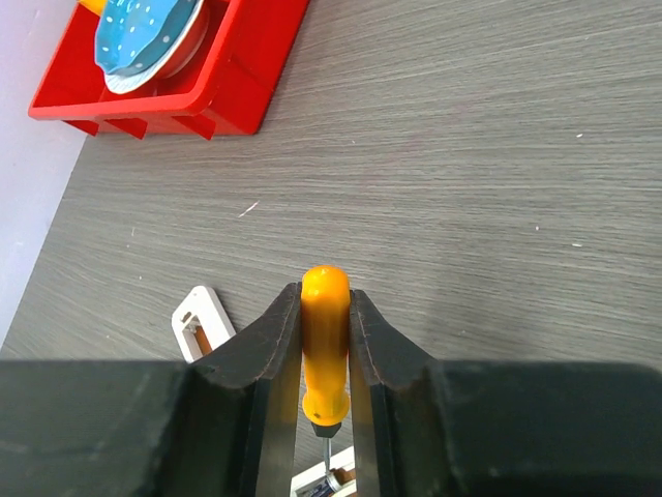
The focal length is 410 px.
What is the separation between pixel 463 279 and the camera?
0.782 feet

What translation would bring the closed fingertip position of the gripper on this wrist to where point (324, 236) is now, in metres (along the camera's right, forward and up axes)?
(-0.003, 0.156, 0.027)

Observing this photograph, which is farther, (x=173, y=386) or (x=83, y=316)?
(x=83, y=316)

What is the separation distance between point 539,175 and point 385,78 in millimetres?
148

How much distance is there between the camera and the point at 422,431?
3.5cm

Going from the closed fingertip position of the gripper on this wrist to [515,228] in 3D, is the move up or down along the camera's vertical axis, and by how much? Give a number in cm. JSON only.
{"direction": "up", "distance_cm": 2.9}

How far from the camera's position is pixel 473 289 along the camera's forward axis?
233 millimetres

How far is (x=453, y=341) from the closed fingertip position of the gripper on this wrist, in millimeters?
114

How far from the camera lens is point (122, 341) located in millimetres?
412

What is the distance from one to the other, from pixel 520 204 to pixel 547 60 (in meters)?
0.095

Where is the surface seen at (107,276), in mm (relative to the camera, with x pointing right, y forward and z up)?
(-262, 467, -34)

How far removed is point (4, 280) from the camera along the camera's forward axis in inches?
24.50

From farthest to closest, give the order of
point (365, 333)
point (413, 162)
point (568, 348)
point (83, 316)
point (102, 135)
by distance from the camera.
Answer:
point (102, 135), point (83, 316), point (413, 162), point (568, 348), point (365, 333)

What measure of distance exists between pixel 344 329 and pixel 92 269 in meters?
0.468

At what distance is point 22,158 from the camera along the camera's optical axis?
61.8 cm

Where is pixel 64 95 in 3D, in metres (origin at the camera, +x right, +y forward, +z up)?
(-0.390, 0.583, 0.222)

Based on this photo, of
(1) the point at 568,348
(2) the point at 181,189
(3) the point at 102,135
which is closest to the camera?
(1) the point at 568,348

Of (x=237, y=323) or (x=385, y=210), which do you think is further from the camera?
(x=237, y=323)

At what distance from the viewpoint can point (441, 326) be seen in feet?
0.779

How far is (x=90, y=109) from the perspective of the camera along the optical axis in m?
0.434

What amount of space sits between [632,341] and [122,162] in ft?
1.850

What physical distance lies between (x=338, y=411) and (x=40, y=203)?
696 mm

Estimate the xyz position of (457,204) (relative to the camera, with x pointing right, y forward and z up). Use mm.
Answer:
(79, 254, 27)

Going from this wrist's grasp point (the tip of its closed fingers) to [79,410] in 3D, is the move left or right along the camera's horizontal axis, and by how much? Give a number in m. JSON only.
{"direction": "left", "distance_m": 0.017}

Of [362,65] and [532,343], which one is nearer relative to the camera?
[532,343]

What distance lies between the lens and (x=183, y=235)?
0.407m

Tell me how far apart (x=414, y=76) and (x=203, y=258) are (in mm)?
241
